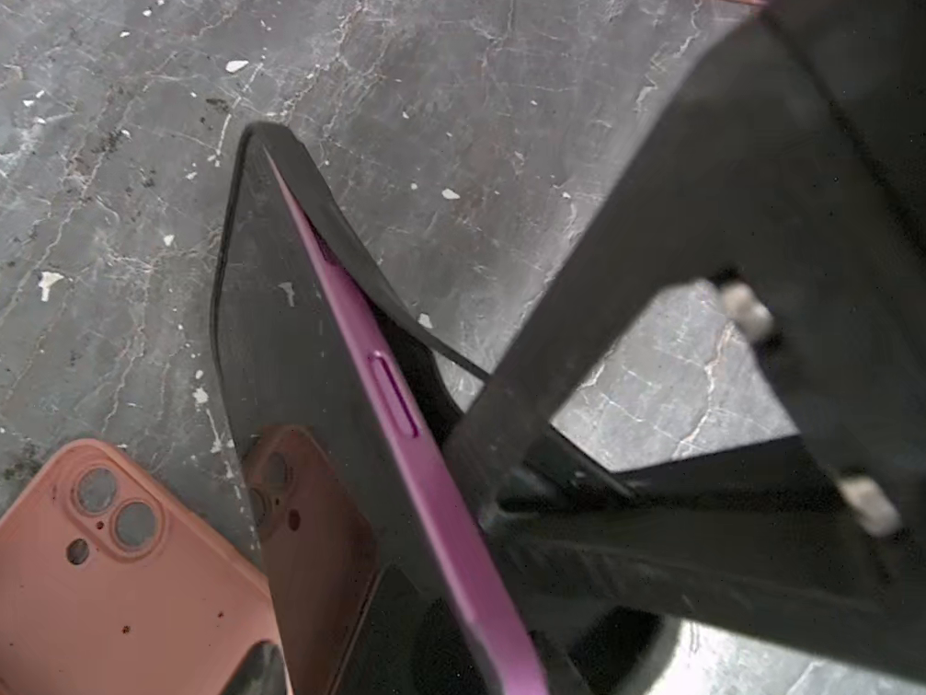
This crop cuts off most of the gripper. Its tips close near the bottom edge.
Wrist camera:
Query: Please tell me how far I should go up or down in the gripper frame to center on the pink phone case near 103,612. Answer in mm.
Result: down: 77
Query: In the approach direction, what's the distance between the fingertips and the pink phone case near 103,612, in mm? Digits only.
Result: 78
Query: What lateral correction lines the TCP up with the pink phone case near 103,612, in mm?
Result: left: 95
